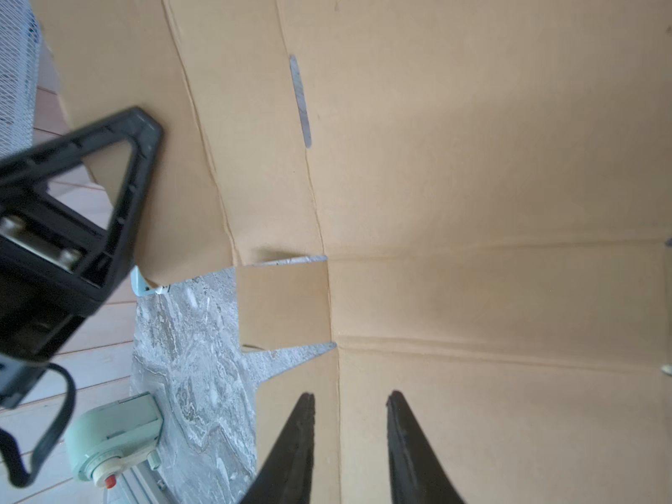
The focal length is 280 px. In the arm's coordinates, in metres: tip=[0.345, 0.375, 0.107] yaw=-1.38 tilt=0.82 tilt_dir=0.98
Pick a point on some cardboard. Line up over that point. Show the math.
Cardboard: at (521, 144)
Spot straight below the gripper: (439, 356)
Offset right in the image ≈ 0.045 m
Offset up in the image ≈ 0.092 m
Image right, in the arm's axes = (cos(yaw), sin(yaw)) = (cos(-1.38), sin(-1.38)) = (0.190, -0.982)
Image up, in the arm's axes = (-sin(yaw), cos(yaw)) = (0.982, 0.190)
Move = offset right × image right + offset up × image up = 0.045 × (0.190, -0.982) + 0.092 × (0.982, 0.190) = (0.099, -0.027) m
New position = tip + move = (0.345, 0.375) + (0.099, -0.027) = (0.444, 0.348) m
Distance to move = √(0.099² + (-0.027)²) = 0.103 m
Lined up before moving (within 0.02 m)? 0.103 ≥ 0.02, so no
